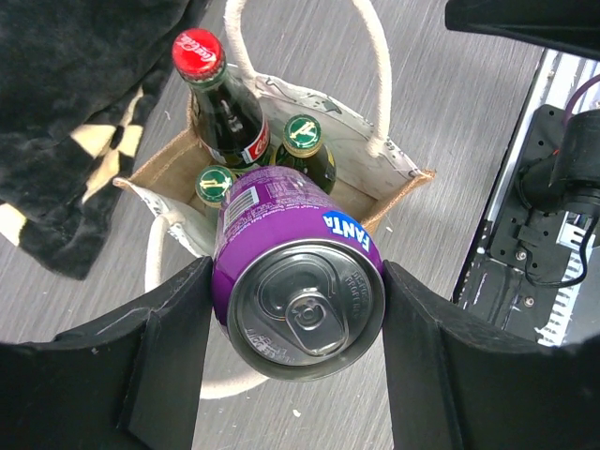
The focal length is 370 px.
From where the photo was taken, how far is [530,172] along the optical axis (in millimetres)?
408

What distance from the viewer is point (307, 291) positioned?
4.59 inches

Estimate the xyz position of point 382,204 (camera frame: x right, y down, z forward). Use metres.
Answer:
(0.069, -0.018, 0.309)

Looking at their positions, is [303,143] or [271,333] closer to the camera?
[271,333]

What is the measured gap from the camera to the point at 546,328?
1.372 feet

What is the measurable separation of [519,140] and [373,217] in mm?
286

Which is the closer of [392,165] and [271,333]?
[271,333]

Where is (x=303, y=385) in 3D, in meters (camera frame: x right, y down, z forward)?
(0.004, 0.180, 0.414)

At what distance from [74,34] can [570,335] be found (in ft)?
1.984

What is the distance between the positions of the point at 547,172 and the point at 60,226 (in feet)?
1.762

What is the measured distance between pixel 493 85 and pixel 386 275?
1.397ft

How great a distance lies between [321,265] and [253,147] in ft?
0.659

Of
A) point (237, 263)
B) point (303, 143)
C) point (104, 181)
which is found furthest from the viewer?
point (104, 181)

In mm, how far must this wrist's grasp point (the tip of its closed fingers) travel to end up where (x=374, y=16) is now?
165

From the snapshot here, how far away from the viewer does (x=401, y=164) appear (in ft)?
0.938

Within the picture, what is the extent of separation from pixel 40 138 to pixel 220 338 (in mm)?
282

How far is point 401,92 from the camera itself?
0.446 metres

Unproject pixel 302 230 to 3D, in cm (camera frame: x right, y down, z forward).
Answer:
(0.1, 0.1, 11.5)

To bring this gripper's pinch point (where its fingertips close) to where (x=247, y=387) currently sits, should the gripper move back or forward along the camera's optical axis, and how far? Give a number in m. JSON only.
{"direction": "forward", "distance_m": 0.059}

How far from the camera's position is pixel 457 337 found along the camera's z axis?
7.5cm

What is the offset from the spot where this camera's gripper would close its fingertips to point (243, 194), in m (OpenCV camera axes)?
(-0.022, -0.031, 0.007)

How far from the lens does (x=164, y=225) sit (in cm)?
26.7

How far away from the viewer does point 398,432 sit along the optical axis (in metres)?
0.110

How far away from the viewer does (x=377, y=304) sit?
0.125m

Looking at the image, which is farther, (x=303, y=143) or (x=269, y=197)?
(x=303, y=143)

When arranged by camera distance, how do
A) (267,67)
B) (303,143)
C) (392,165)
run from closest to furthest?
(303,143)
(392,165)
(267,67)

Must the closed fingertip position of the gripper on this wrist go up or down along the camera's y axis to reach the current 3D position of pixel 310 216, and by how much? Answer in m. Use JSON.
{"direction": "up", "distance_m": 0.020}
